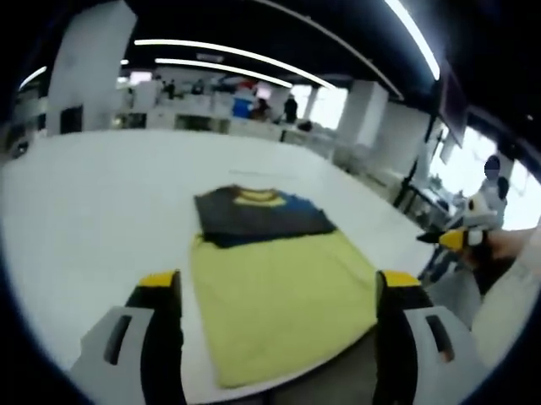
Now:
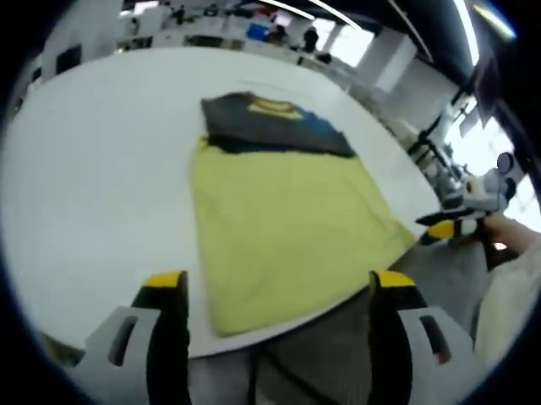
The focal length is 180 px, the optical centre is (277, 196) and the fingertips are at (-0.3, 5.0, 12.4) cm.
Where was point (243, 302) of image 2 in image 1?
[243, 363]
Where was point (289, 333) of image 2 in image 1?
[286, 385]
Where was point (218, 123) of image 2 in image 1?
[210, 220]
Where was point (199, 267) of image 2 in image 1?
[203, 337]
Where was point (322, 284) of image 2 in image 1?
[310, 346]
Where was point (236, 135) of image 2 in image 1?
[227, 231]
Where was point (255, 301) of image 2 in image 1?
[253, 362]
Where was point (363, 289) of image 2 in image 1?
[350, 346]
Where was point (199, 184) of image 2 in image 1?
[198, 275]
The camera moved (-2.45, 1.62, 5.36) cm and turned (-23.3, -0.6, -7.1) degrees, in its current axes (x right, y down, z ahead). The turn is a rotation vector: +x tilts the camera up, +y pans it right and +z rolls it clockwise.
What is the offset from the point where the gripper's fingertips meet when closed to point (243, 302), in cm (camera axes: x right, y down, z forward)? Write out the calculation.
Match in image 1: (243, 363)
Lens distortion: too large to triangulate
Depth by eye ≈ 14.3 cm
Right of the camera ≈ -3.1 cm
Down from the camera ≈ 9.8 cm
From the fingertips = (right, down, depth) − fingertips = (-3.1, 9.8, 14.3) − (-0.3, 5.0, 12.4) = (-2.8, 4.8, 1.9) cm
Between the fingers? no
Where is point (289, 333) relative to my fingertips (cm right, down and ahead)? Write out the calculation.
Match in image 1: (286, 385)
Lens distortion: too large to triangulate
Depth by eye ≈ 14.7 cm
Right of the camera ≈ 1.3 cm
Down from the camera ≈ 14.3 cm
From the fingertips = (right, down, depth) − fingertips = (1.3, 14.3, 14.7) − (-0.3, 5.0, 12.4) = (1.6, 9.3, 2.3) cm
Between the fingers? no
